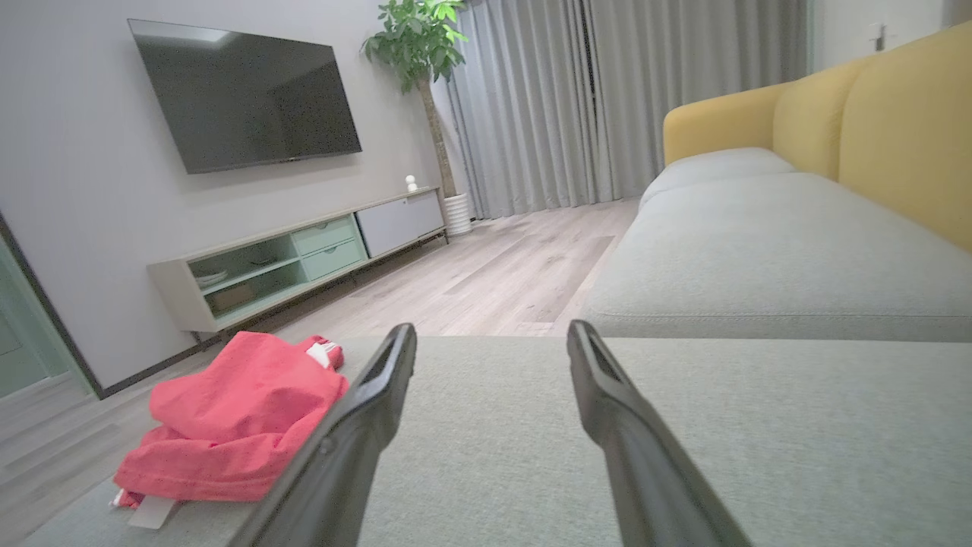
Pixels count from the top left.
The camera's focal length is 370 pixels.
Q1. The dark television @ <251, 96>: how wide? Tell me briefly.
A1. The dark television @ <251, 96>: about 0.7 metres.

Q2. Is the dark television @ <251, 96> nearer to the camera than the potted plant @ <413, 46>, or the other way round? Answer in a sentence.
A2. The dark television is closer.

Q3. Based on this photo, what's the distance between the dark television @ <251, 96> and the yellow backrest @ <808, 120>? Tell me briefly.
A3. About 2.7 metres apart.

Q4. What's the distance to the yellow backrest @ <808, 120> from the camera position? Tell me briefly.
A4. 1.4 metres or so.

